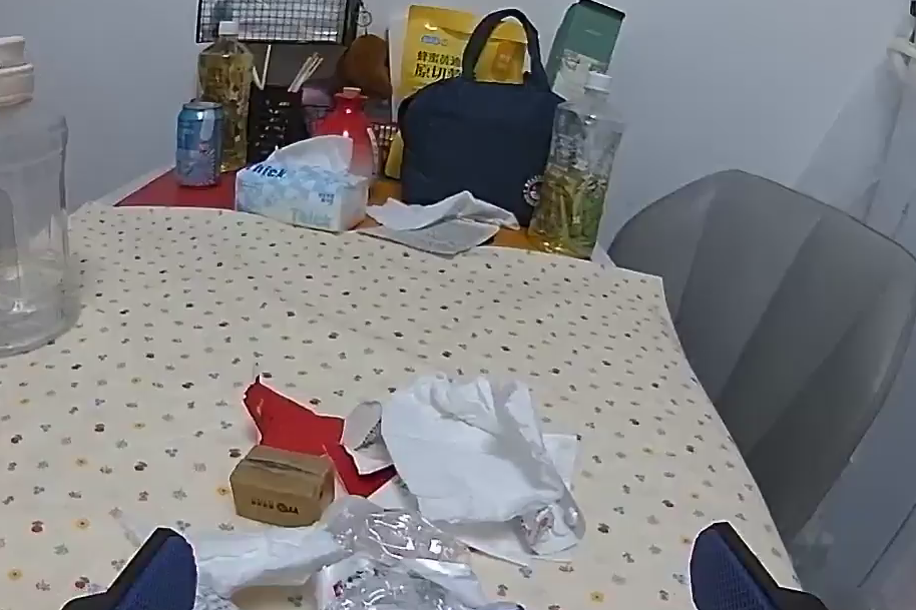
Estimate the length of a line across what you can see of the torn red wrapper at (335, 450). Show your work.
Physical span ≈ 9.4 cm
Edges: (243, 398), (388, 480)
Apparent span = √((388 − 243)² + (480 − 398)²) = 167 px
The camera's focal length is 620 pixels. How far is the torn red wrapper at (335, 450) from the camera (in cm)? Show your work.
Distance = focal length × physical span / apparent span = 620 × 9.4 / 167 = 34.9 cm
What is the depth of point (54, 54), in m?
0.96
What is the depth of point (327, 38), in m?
0.89
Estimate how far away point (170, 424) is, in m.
0.35
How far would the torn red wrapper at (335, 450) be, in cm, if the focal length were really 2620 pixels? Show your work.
Distance = focal length × physical span / apparent span = 2620 × 9.4 / 167 = 147.5 cm
